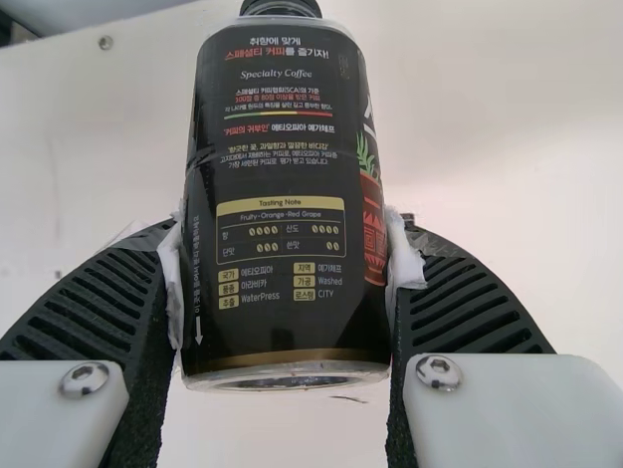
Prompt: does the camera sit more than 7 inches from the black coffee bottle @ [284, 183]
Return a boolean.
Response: false

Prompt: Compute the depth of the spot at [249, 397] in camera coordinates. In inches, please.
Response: Around 10.7 inches.

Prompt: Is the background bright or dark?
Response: The background is bright, with a washed-out, pale look.

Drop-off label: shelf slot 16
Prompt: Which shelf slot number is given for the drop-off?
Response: Slot 16

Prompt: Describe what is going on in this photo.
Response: A gripper with two black ribbed fingers is holding a dark bottle of specialty coffee with Korean and English text on its label. The fingers have white material and clear tape at the tips. Behind the bottle is a plain, pale surface with a few small dark marks.

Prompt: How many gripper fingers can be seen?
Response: Two gripper fingers can be seen.

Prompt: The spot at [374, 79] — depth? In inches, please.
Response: About 11.0 inches from the camera.

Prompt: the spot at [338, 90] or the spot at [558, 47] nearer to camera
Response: The spot at [338, 90] is closest.

